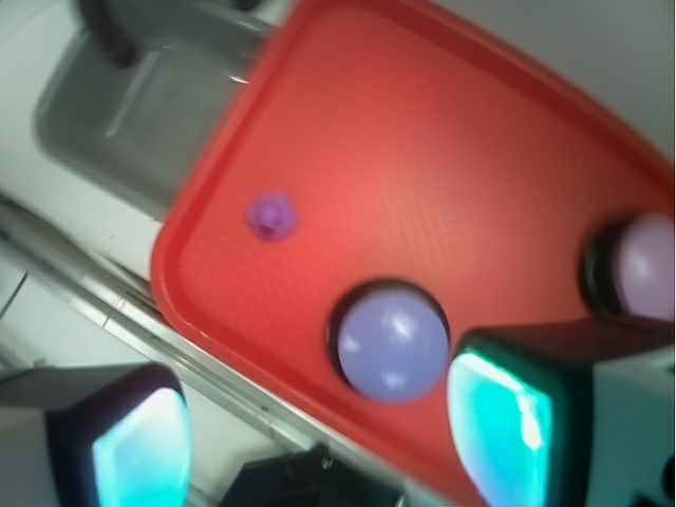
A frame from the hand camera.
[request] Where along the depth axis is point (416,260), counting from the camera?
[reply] 0.250 m
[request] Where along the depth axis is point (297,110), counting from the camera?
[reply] 0.259 m
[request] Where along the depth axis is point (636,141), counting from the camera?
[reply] 0.235 m
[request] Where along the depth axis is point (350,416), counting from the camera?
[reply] 0.244 m
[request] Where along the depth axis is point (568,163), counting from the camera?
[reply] 0.247 m
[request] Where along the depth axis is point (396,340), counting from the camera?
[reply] 0.218 m
